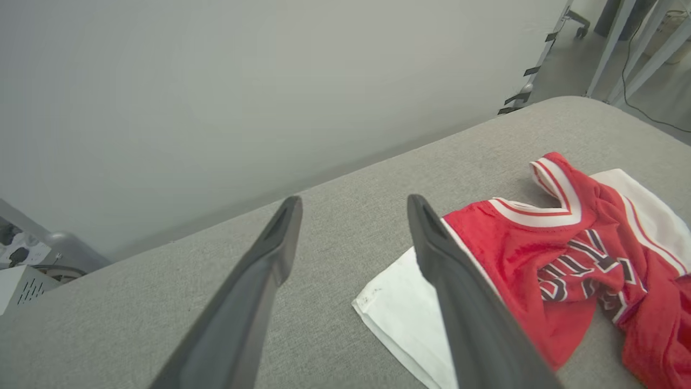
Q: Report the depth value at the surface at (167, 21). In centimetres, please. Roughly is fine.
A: 33 cm
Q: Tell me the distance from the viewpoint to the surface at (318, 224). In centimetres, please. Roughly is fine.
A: 31 cm
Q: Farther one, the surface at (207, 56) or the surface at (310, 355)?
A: the surface at (207, 56)
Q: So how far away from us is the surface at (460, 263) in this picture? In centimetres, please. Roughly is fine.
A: 7 cm
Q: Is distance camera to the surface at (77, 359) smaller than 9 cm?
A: no
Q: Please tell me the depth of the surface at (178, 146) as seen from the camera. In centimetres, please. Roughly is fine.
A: 45 cm
